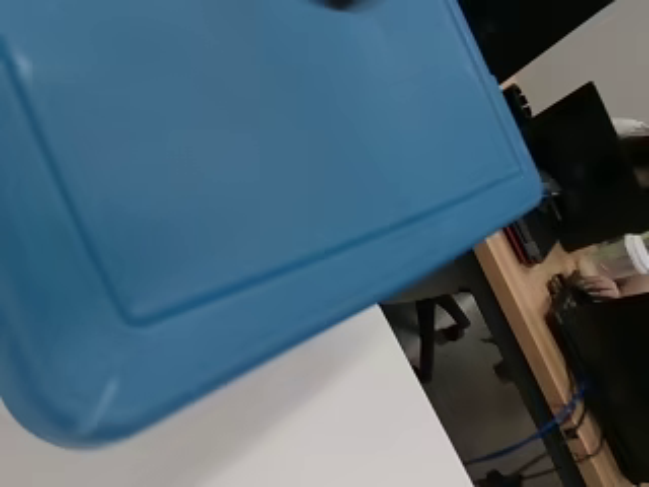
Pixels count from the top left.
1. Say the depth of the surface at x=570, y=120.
Approximately 112.2 cm.
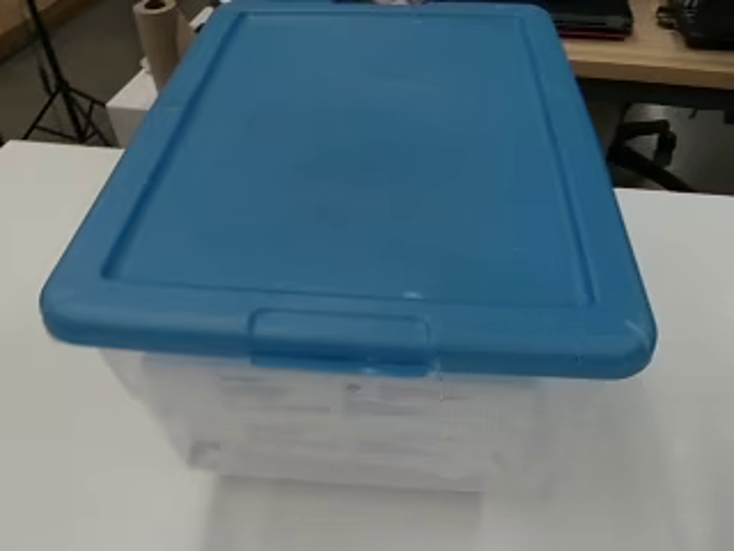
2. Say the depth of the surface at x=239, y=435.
Approximately 44.1 cm.
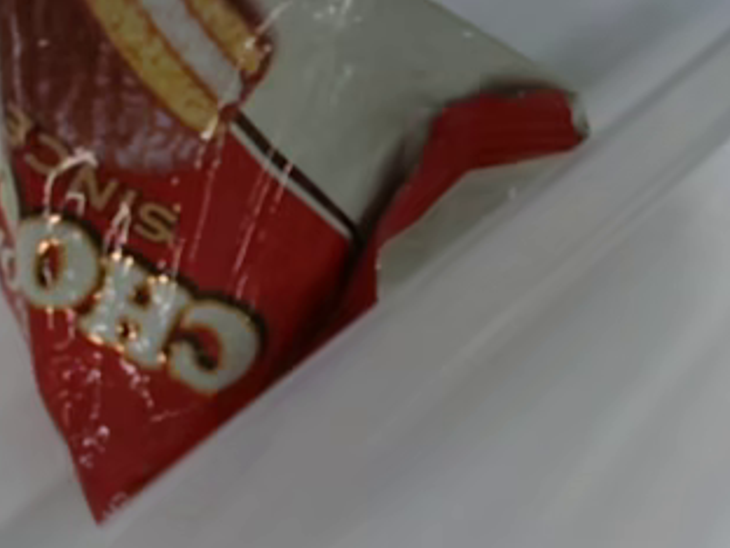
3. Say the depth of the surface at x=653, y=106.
Approximately 34.8 cm.
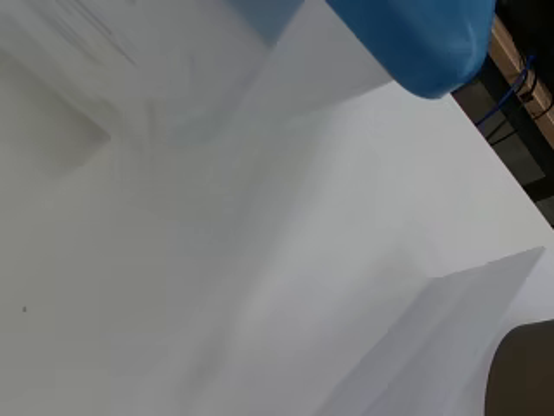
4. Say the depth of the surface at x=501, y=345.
Approximately 32.4 cm.
